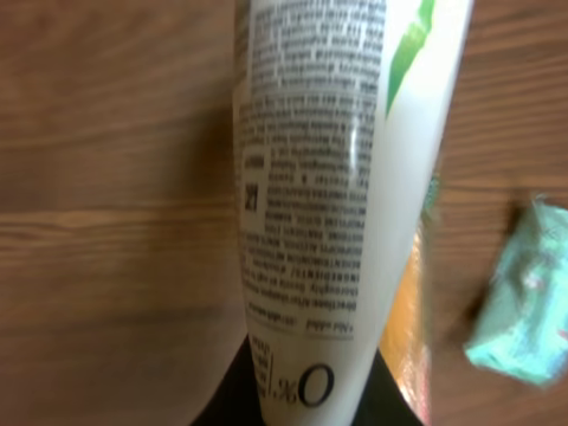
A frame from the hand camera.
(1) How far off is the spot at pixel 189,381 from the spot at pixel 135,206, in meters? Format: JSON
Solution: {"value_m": 0.124}
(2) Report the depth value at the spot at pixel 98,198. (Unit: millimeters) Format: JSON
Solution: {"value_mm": 252}
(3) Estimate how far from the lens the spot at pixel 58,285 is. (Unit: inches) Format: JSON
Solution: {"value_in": 10.0}
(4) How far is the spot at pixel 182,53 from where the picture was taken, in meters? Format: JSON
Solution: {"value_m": 0.250}
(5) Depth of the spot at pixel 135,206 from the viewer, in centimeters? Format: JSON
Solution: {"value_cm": 25.4}
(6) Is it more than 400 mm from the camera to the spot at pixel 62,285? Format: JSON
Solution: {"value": false}
